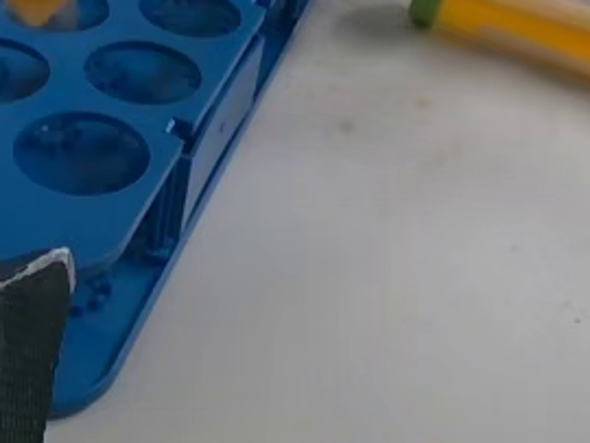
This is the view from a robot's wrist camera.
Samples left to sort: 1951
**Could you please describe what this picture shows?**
A blue rack with round holes sits on a pale surface, with a blurry yellow object with a green end at the top right and part of a dark gripper at the lower left.

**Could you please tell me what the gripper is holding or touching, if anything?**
Nothing that can be clearly seen.

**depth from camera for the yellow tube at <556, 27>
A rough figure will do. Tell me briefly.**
Approximately 34 cm.

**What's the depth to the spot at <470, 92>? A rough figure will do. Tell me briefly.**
32 cm or so.

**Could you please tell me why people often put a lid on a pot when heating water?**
A lid keeps the heat in, so the water boils sooner.

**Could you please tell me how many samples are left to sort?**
There are 1951 samples left to sort.

